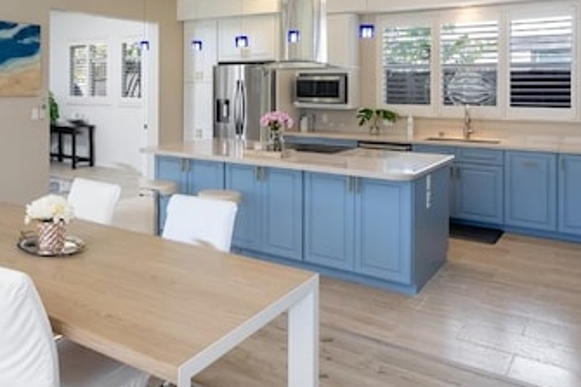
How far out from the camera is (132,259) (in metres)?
2.36

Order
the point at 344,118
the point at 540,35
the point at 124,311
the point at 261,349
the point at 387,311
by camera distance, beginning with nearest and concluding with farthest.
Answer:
the point at 124,311 → the point at 261,349 → the point at 387,311 → the point at 540,35 → the point at 344,118

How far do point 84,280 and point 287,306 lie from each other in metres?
0.76

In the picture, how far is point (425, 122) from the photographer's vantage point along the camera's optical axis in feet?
22.0

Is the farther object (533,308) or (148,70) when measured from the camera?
(148,70)

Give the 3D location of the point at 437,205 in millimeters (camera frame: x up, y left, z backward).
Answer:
(-76, -1083, -4541)

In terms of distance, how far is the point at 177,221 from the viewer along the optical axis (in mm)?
2805

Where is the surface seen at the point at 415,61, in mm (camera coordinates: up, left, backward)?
(1505, -1383, -6619)

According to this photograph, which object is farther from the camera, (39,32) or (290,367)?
(39,32)

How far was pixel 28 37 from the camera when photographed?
520cm

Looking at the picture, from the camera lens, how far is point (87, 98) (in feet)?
30.7

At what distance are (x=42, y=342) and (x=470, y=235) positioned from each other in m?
4.82

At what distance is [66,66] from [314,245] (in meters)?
7.12

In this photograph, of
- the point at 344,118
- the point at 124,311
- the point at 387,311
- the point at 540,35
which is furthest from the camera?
the point at 344,118

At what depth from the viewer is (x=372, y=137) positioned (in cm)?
644

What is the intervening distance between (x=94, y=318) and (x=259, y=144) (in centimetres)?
359

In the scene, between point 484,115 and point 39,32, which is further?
point 484,115

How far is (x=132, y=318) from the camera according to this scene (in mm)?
1781

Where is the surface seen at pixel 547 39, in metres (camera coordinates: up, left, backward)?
(1.55, -2.51, -5.99)

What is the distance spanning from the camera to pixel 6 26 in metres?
4.97

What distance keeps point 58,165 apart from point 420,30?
20.5 feet

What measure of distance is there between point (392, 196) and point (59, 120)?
24.3 ft

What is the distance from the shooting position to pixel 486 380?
3.05 m
